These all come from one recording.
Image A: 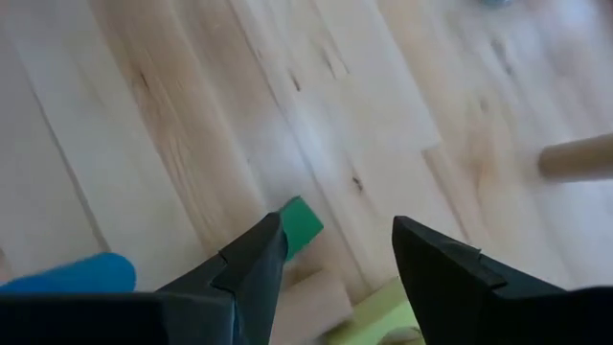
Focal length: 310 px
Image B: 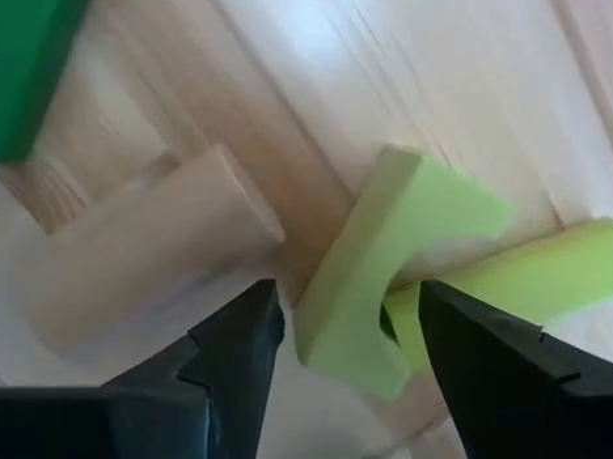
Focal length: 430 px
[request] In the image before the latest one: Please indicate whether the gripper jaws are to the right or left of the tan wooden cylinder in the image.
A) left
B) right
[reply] A)
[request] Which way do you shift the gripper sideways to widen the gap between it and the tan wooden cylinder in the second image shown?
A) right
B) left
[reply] A)
